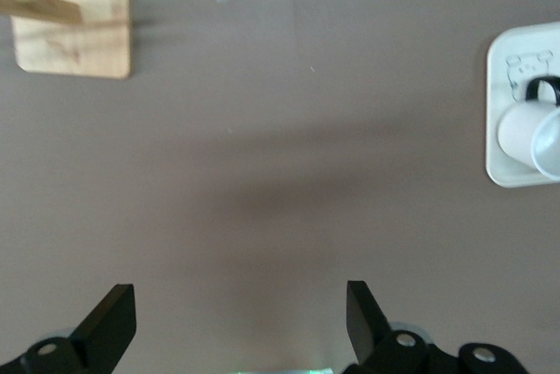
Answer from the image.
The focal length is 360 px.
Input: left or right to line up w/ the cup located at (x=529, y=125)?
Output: right
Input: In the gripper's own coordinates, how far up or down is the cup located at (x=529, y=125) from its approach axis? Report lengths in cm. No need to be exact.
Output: up: 7 cm
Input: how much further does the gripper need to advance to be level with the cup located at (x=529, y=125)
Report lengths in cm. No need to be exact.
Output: 28 cm
